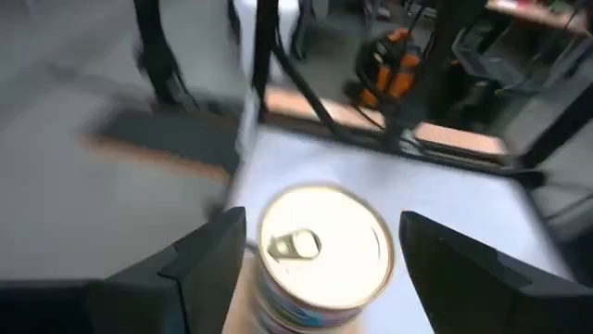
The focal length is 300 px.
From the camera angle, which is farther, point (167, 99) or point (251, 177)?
point (167, 99)

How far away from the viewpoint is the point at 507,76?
7.175 ft

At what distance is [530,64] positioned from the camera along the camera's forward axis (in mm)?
3711

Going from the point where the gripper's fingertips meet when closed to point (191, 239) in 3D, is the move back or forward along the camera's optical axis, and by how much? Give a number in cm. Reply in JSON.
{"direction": "back", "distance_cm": 3.2}

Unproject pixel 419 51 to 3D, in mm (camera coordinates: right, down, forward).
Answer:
(893, -864, 2197)

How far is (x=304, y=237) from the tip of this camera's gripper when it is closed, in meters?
0.075

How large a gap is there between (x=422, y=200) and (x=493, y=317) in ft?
2.303

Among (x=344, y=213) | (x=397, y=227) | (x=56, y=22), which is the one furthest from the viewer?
(x=56, y=22)

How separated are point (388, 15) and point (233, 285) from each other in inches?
184.71

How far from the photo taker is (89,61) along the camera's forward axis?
224.8 cm

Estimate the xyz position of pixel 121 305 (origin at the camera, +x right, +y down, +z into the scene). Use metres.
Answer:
(-0.025, 0.019, 0.042)

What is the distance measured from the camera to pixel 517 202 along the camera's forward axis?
766mm

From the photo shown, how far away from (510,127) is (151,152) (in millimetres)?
3077

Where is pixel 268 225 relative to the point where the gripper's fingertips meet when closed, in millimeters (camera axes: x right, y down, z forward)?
(-29, 16, 75)

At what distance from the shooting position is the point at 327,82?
8.657ft

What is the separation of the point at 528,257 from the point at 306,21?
252.4cm

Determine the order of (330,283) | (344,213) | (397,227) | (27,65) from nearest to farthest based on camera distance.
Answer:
(330,283)
(344,213)
(397,227)
(27,65)

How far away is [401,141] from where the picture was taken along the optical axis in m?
0.828

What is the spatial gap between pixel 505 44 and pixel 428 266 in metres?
4.109

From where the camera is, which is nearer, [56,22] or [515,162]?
[515,162]

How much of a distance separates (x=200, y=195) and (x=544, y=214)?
2.735 ft

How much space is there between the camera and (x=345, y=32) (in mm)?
2916

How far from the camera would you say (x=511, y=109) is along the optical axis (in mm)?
2210

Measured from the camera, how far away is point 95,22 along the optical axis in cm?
265.6

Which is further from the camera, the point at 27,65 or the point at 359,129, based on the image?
the point at 27,65

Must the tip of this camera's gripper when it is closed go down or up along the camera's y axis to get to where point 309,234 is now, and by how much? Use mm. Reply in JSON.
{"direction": "down", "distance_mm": 21}

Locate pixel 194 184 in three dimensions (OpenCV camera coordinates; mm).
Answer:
(-221, 33, 636)
